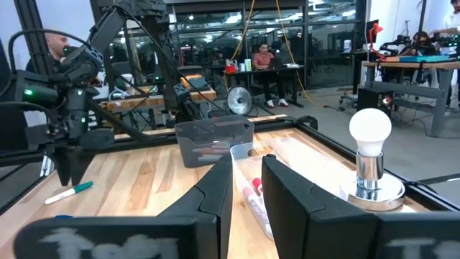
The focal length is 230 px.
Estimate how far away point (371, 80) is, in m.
3.371
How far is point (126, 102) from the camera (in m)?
1.631
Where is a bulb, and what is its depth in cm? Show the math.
Position in the image: (369, 121)
Edge pixels: (358, 150), (378, 110)
Apparent size = √((378 − 358)² + (150 − 110)²) = 45 px
Actual size ≈ 7.1 cm
Distance from the camera = focal length × actual size / apparent size = 230 × 7.1 / 45 = 36.3 cm
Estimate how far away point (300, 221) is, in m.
0.065
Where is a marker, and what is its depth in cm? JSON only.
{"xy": [83, 186], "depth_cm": 50.9}
